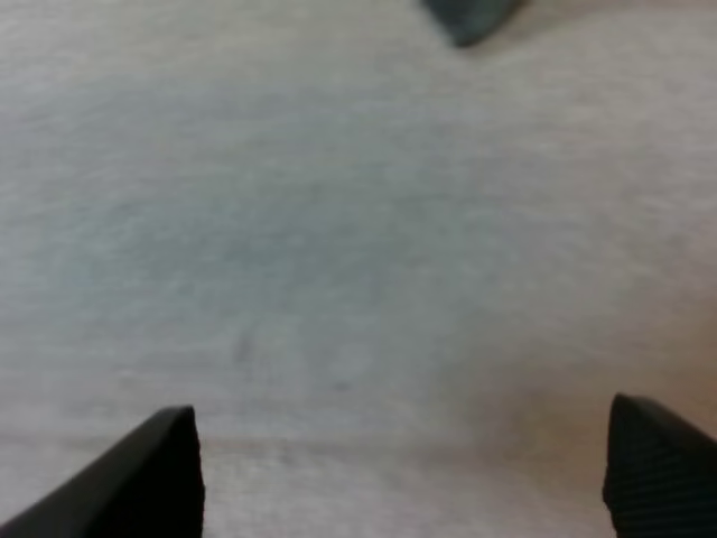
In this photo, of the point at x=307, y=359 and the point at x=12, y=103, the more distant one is the point at x=12, y=103.
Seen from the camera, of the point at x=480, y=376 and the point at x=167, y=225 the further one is the point at x=167, y=225.
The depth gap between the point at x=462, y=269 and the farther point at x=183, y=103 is 6.1cm.
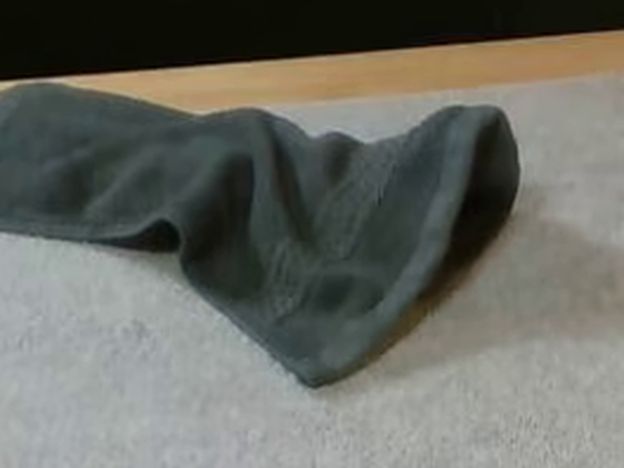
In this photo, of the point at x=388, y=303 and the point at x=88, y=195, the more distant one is the point at x=88, y=195.
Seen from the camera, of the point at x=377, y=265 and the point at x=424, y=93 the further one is the point at x=424, y=93.
